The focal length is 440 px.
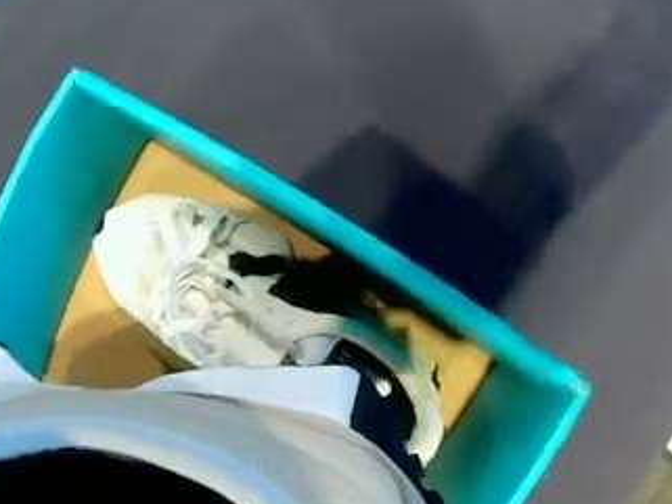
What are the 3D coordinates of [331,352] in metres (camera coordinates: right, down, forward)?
(-0.003, 0.057, 0.249)

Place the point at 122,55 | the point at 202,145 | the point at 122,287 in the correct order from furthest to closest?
the point at 122,55, the point at 122,287, the point at 202,145

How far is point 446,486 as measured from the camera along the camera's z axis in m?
0.288

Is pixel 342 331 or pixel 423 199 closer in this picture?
pixel 342 331

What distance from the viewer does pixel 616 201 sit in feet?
1.163

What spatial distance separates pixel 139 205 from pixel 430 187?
0.225m

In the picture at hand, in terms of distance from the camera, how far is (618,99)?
0.360 meters

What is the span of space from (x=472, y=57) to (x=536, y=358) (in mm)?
282

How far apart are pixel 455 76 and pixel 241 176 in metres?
0.233

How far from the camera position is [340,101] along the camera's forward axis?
1.192 feet

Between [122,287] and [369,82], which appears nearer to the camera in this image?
[122,287]

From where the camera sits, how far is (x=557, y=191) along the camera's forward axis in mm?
356

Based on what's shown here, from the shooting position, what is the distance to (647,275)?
35.0 cm

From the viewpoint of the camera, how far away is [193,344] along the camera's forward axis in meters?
0.252

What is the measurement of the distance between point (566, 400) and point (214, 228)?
24.6 cm

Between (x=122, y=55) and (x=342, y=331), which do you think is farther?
(x=122, y=55)

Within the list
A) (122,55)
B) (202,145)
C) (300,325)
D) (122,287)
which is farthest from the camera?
(122,55)

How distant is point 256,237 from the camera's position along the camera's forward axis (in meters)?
0.308

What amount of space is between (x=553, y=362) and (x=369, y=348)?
108 millimetres

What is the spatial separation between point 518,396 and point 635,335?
0.584ft

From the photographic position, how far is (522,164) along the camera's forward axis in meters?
0.357

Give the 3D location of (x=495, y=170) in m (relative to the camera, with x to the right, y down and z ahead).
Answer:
(0.131, -0.073, 0.357)

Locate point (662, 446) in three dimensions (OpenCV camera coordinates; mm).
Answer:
(340, 194, 339)
